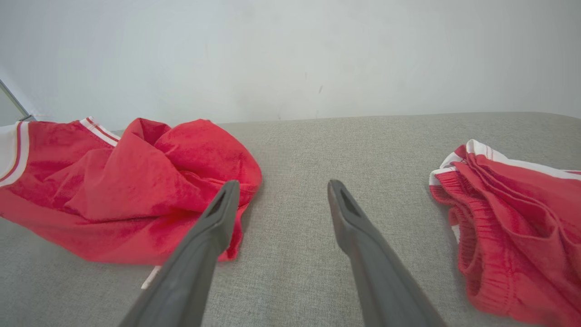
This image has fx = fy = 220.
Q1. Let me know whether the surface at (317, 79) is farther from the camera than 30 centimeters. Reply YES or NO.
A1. YES

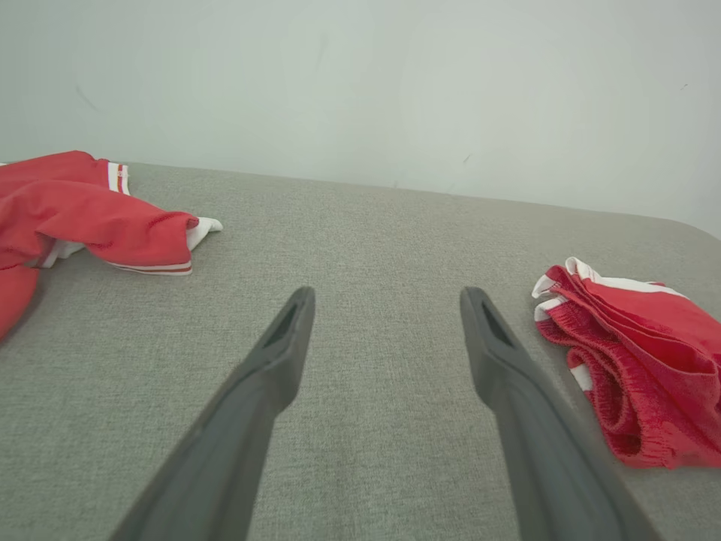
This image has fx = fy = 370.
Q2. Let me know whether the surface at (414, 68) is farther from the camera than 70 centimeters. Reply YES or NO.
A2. NO

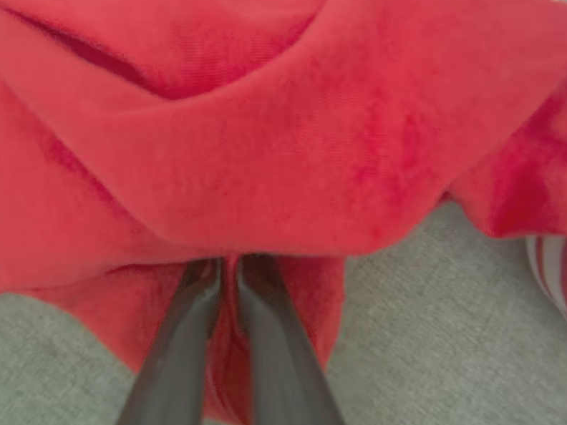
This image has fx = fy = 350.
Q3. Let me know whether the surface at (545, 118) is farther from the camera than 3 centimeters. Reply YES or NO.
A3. YES

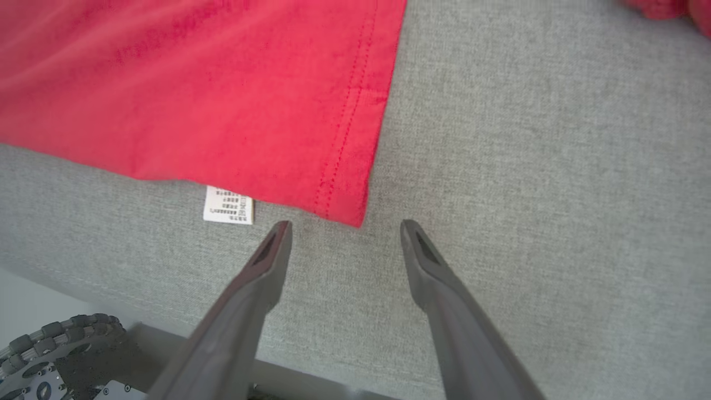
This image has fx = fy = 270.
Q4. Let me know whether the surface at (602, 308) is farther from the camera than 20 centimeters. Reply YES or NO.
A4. NO

